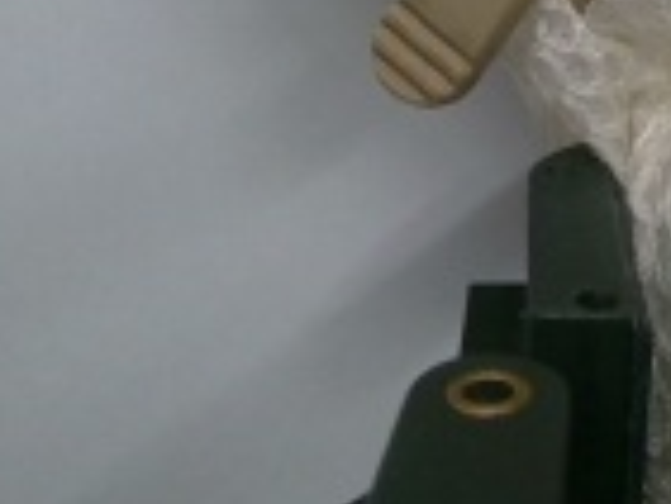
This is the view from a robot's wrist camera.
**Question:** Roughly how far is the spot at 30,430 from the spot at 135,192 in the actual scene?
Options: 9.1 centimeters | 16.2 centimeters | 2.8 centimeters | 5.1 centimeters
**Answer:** 2.8 centimeters

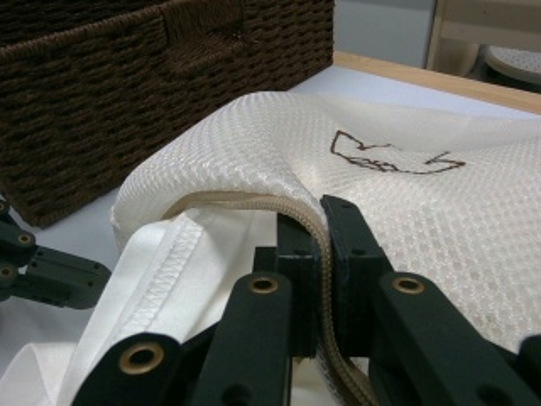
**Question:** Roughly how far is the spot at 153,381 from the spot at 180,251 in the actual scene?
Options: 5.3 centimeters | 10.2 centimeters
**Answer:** 5.3 centimeters

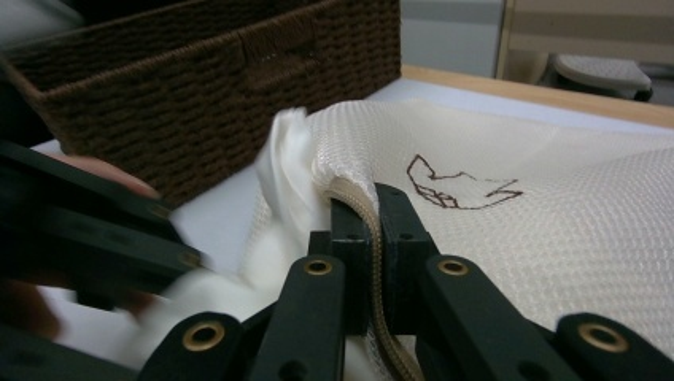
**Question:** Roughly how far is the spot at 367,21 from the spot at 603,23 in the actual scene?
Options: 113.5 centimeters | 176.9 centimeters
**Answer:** 113.5 centimeters

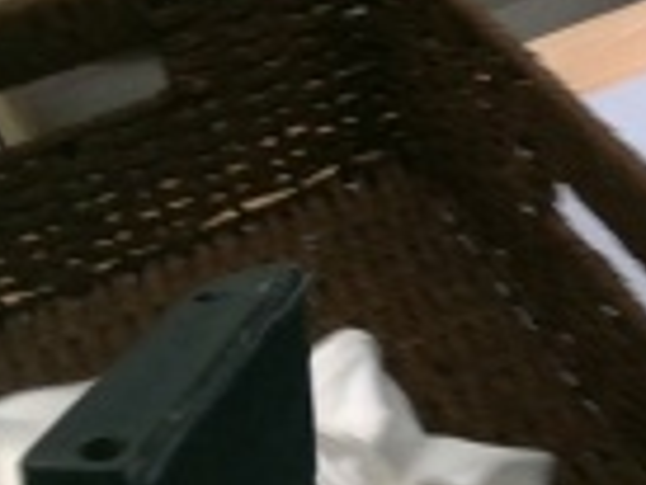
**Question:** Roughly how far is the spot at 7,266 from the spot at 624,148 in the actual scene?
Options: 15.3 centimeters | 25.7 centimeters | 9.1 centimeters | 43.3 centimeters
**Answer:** 25.7 centimeters

